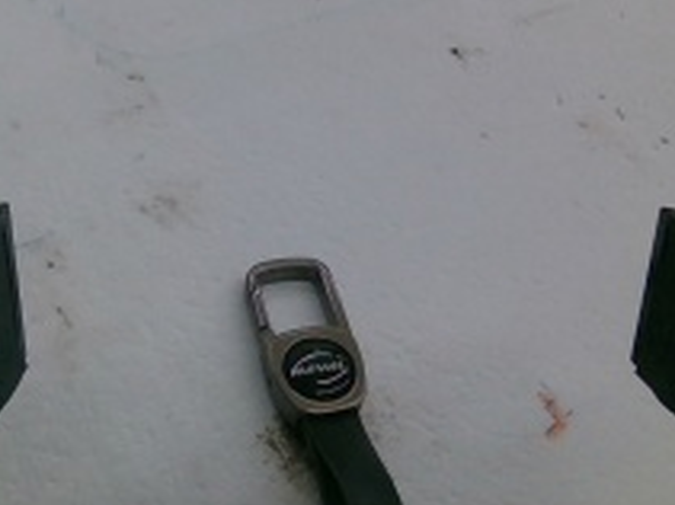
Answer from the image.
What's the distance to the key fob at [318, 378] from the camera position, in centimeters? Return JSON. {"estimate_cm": 15.1}
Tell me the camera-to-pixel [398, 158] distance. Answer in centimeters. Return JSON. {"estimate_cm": 21.3}
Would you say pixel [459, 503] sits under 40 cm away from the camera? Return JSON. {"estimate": true}
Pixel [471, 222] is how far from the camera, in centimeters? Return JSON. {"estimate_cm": 20.2}
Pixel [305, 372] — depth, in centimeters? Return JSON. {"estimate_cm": 15.2}
